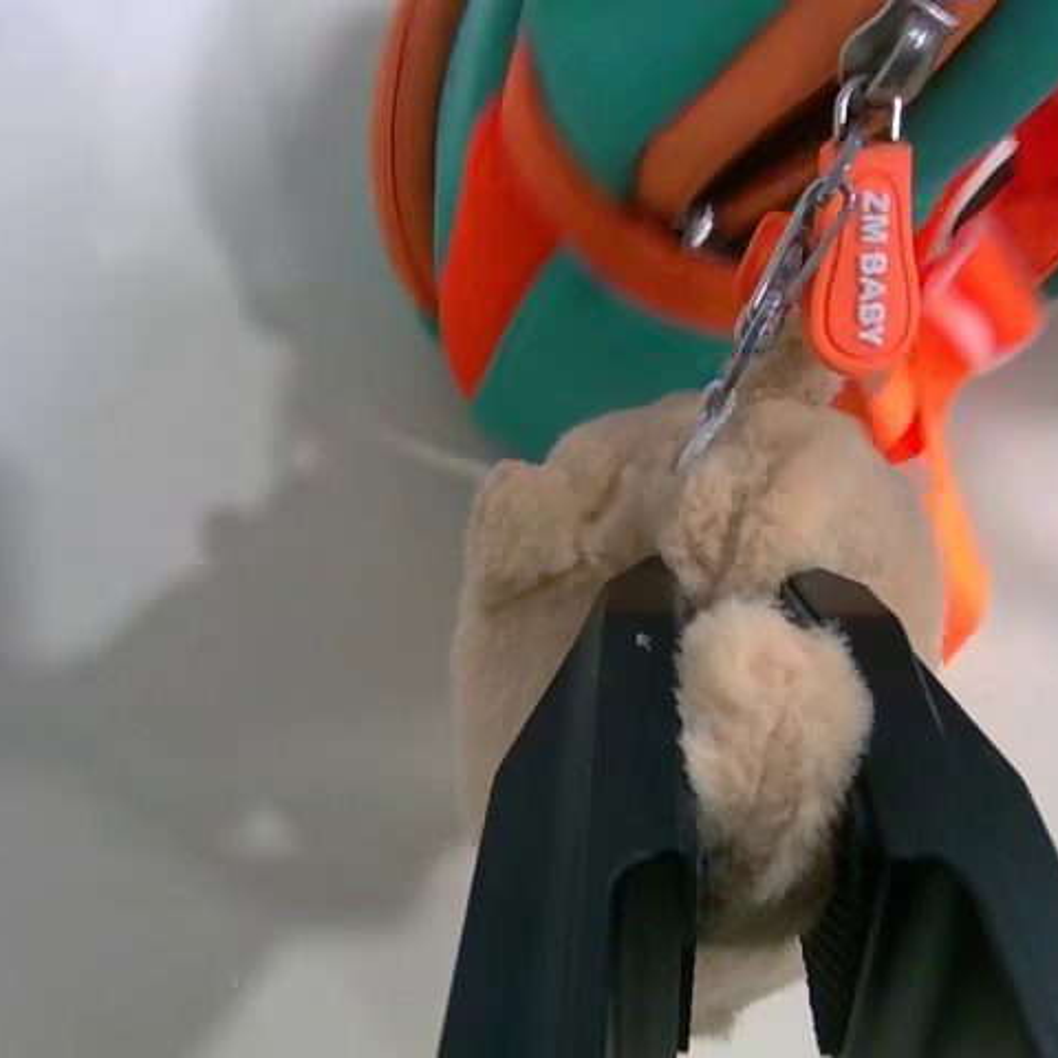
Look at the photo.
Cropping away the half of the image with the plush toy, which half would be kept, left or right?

Left

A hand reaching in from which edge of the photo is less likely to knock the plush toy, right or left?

Left

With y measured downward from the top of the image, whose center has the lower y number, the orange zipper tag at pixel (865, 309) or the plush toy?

The orange zipper tag

